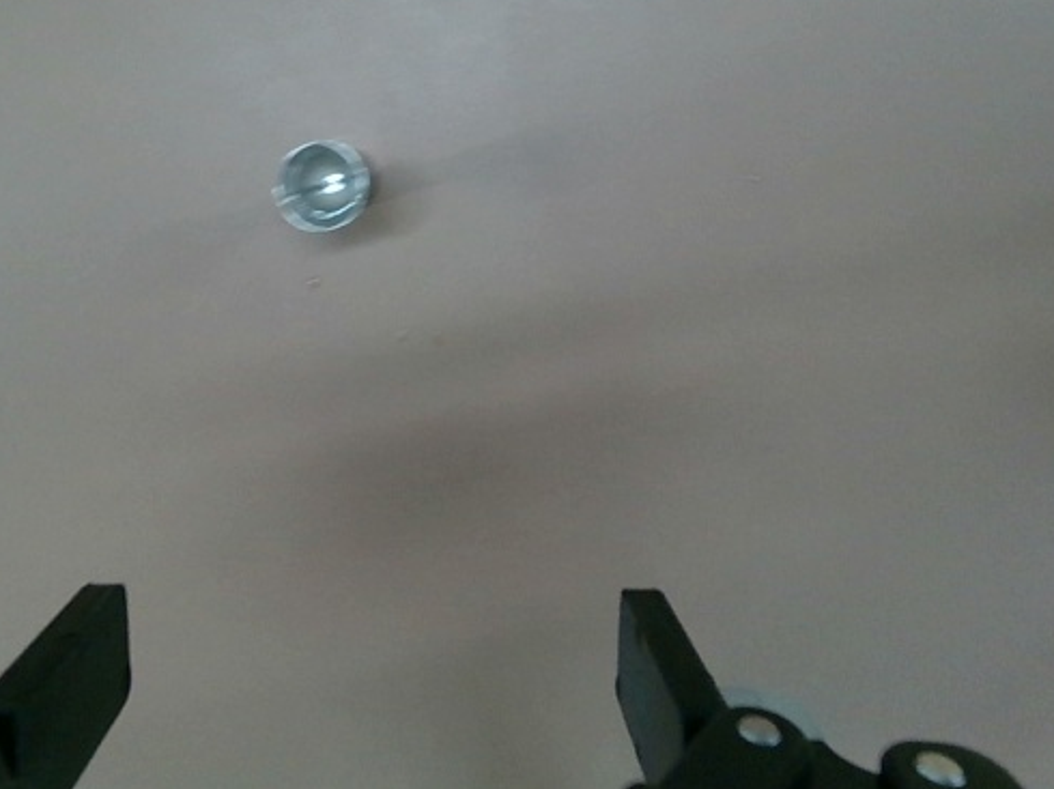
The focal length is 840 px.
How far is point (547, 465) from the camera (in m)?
0.59
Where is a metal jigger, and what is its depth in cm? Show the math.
Position in the image: (321, 183)
Edge pixels: (280, 207), (368, 163)
Apparent span = √((368 - 280)² + (207 - 163)²) = 98 px
Actual span ≈ 6.4 cm
Depth = focal length · actual span / apparent span = 840 · 6.4 / 98 = 54.9 cm
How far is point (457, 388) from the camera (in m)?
0.58
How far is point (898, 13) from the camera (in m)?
0.53
